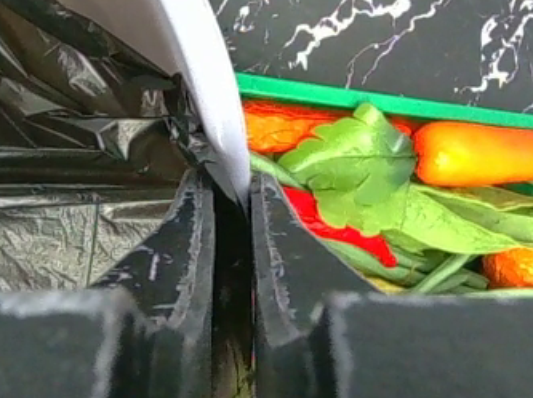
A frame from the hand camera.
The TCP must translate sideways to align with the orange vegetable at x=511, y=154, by 19 cm to the right.
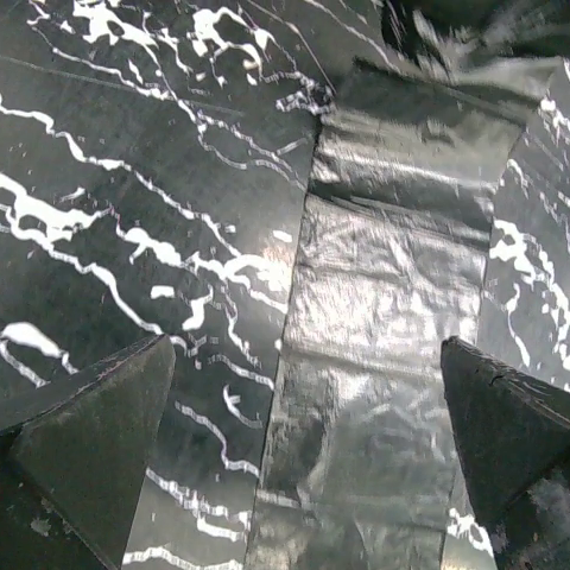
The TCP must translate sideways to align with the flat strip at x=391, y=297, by 5 cm to the right.
